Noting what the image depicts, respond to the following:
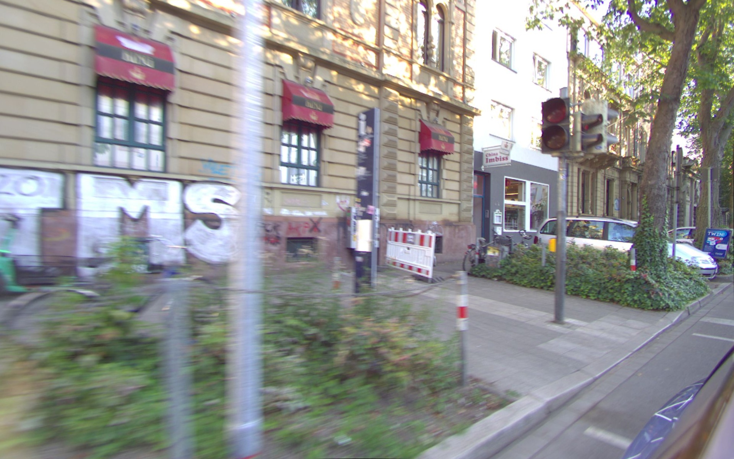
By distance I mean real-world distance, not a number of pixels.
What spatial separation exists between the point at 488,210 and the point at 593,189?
10.3 meters

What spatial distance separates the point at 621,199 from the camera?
2441 centimetres

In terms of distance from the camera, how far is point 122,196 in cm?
655

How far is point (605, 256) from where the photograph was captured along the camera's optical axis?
27.3ft

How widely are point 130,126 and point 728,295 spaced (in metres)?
12.9

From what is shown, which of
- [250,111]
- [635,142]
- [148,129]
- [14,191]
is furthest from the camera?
[635,142]

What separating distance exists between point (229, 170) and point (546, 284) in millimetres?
7083

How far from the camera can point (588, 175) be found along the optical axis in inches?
827

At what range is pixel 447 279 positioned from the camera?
867 centimetres

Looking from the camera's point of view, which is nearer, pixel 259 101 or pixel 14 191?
pixel 259 101

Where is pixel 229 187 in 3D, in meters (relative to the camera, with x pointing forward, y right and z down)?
(7.97, -2.79, -0.77)

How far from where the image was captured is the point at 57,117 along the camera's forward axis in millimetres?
6111

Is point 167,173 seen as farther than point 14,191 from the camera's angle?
Yes

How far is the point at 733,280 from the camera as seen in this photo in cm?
1070

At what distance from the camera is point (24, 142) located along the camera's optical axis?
5.87 meters

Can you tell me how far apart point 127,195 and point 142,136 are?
1.10 m

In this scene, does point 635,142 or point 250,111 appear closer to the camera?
point 250,111

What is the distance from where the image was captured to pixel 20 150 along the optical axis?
5.84 metres

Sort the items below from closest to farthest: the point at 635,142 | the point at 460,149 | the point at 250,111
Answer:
the point at 250,111 → the point at 460,149 → the point at 635,142

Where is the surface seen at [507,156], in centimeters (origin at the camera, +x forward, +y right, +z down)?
(1353, 520, -235)

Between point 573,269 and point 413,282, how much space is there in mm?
3308

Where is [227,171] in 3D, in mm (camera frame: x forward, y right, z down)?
(7897, -2809, -1065)

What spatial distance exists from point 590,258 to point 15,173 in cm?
1090
